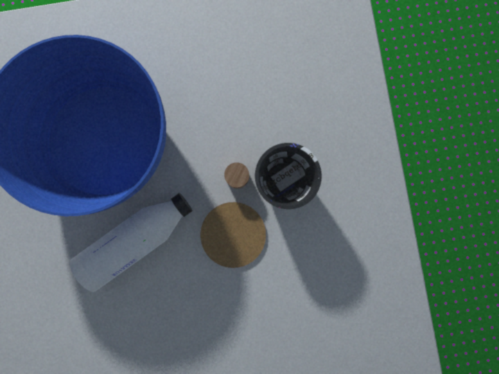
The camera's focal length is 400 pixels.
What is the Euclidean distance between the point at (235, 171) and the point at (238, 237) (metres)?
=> 0.091
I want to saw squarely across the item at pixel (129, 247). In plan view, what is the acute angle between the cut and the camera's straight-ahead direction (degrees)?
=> 36
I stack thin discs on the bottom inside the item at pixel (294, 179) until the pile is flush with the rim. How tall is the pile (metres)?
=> 0.066
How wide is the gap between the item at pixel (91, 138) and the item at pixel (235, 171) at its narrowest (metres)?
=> 0.082
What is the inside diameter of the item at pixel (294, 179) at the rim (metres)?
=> 0.071
